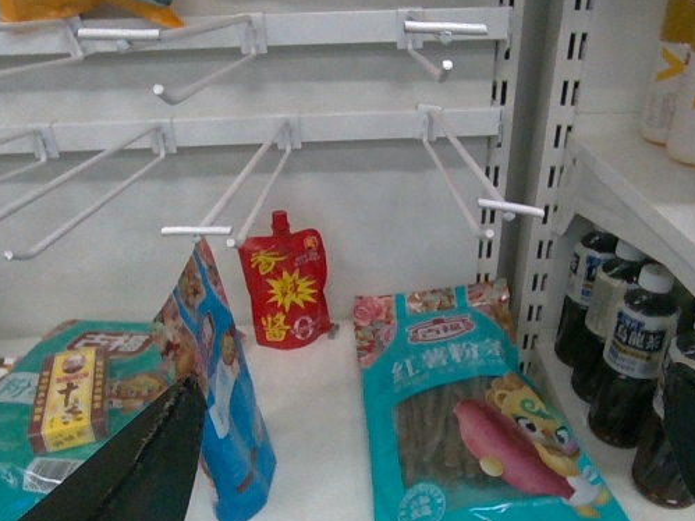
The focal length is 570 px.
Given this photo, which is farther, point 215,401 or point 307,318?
point 307,318

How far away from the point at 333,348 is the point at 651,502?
381 millimetres

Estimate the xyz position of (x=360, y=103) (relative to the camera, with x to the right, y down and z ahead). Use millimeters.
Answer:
(14, -170, 612)

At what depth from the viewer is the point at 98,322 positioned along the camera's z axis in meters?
0.67

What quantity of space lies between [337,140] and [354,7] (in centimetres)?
13.8

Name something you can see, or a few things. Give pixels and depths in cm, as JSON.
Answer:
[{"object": "noodle packet", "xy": [479, 443], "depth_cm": 48.2}]

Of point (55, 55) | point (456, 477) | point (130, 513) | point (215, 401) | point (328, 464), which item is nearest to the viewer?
point (130, 513)

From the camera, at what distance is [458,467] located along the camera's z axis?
468mm

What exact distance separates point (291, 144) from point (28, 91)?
27.6cm

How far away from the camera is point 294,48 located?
1.913 ft

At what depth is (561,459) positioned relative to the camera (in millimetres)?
474

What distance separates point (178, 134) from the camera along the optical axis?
0.60 metres

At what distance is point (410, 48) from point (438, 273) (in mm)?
290

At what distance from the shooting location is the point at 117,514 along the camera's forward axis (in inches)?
2.82

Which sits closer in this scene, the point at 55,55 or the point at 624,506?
the point at 624,506

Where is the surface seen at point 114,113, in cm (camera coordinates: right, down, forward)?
(-24.6, -15.6, 61.0)

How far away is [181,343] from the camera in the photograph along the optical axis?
1.266 feet

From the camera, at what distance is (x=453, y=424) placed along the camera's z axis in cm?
51.1
